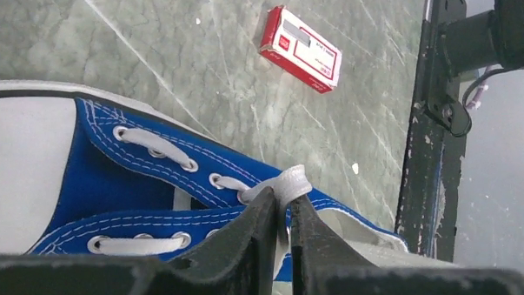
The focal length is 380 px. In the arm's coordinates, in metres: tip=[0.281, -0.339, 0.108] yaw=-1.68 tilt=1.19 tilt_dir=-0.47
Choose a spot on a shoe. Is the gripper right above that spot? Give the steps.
Shoe: pixel (76, 175)
Spot straight below the gripper: (223, 198)
Error right in the image ≈ -0.062 m
Error up in the image ≈ 0.007 m
Image right, in the arm's axes = (cos(yaw), sin(yaw)) = (cos(-1.68), sin(-1.68)) = (-0.109, -0.994)
Image up, in the arm's axes = (-sin(yaw), cos(yaw)) = (0.994, -0.109)
Move = error right · image right + error up · image up = -0.062 · (-0.109, -0.994) + 0.007 · (0.994, -0.109) = (0.014, 0.061) m
Goal = tip + move = (0.281, -0.339) + (0.014, 0.061) = (0.295, -0.278) m
Distance to move = √(0.014² + 0.061²) = 0.063 m
Lined up (within 0.02 m)? 0.063 ≥ 0.02, so no
